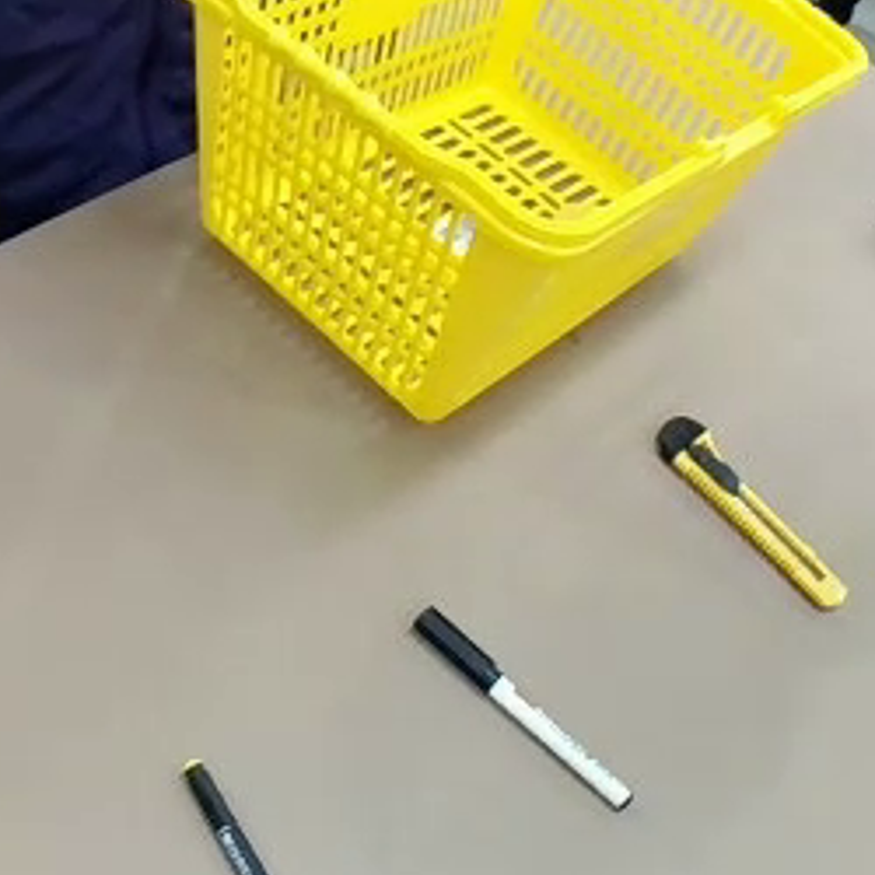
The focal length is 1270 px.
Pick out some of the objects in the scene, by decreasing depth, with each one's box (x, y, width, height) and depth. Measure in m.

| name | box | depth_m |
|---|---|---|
| yellow utility knife | [658, 416, 189, 193] | 0.713 |
| black and white marker | [413, 606, 221, 206] | 0.617 |

